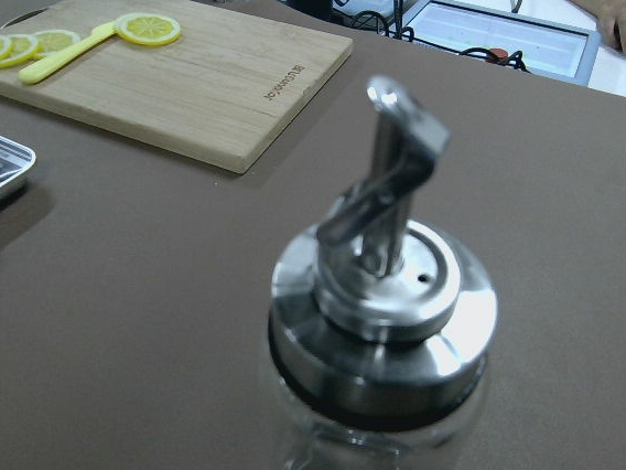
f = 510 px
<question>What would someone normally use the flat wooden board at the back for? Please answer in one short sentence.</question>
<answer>It is normally used as a surface for cutting food on.</answer>
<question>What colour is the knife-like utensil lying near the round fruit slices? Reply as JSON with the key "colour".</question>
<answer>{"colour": "yellow"}</answer>
<question>Depth reading at the bottle cap @ (x=380, y=306)? Use cm. Return JSON.</question>
<answer>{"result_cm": 10.2}</answer>
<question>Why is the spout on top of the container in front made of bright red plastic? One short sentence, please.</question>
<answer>The spout isn't red plastic; it is silver-coloured and looks like metal.</answer>
<question>distance from camera to point (x=34, y=214)? Use cm. Return JSON.</question>
<answer>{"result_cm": 36.0}</answer>
<question>In terms of distance to the camera, which is greater: point (x=548, y=8) or point (x=337, y=338)? Return JSON.</question>
<answer>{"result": "point (x=548, y=8)"}</answer>
<question>Estimate how far from the lens point (x=105, y=41) is. Use cm. Return JSON.</question>
<answer>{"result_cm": 51.3}</answer>
